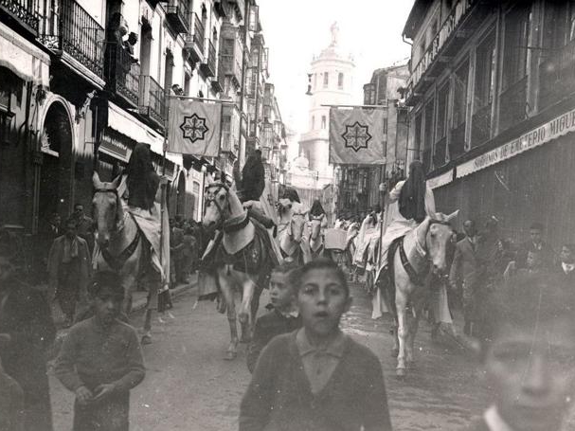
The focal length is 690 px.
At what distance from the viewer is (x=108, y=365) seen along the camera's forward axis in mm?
3531

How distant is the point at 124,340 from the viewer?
3.55 meters

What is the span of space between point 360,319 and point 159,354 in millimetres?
4464

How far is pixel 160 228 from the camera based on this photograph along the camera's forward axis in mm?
7961

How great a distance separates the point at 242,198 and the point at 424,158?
53.5 ft

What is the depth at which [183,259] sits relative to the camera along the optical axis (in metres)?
16.0

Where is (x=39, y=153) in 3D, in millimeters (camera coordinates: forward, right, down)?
(11512, -4130, -1025)

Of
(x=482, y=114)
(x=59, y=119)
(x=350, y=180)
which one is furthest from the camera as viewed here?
(x=350, y=180)

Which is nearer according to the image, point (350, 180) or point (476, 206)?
point (476, 206)

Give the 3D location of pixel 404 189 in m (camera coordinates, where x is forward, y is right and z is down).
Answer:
(7.65, 1.30, -0.28)

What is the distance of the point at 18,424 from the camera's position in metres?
3.54

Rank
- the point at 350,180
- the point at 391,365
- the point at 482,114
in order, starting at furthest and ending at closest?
1. the point at 350,180
2. the point at 482,114
3. the point at 391,365

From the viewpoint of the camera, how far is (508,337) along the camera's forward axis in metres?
2.61

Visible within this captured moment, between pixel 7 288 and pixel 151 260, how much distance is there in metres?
4.24

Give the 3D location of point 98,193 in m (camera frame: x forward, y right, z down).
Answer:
(6.62, -1.81, -0.21)

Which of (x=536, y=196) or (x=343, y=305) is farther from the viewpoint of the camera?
(x=536, y=196)

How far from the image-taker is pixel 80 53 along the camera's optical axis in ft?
42.0

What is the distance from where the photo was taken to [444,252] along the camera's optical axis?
22.7 feet

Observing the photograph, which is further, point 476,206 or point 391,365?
point 476,206

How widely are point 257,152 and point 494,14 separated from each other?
34.5 feet

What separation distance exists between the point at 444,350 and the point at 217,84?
23170 millimetres

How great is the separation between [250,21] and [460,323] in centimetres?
3386

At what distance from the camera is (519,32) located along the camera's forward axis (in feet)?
48.7
